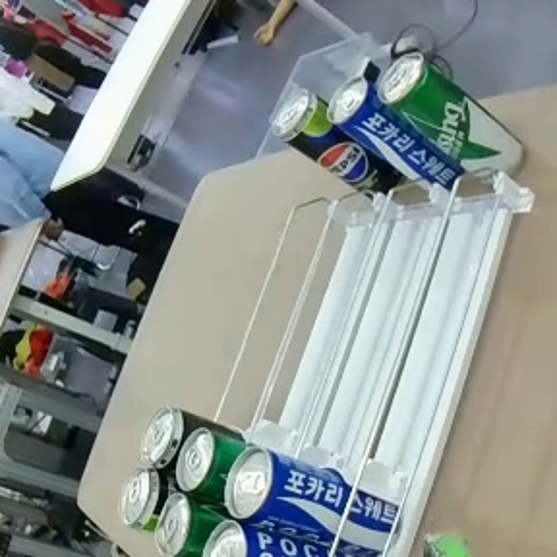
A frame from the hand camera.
> The rack located at (x=381, y=368) never gets reached by a sideways scan starting at the image centre if the scan goes which way, right or left?
Left
> For the part of the rack located at (x=381, y=368) to be deleted by the crop, which half of the frame should be trimmed off, right or left?
Right
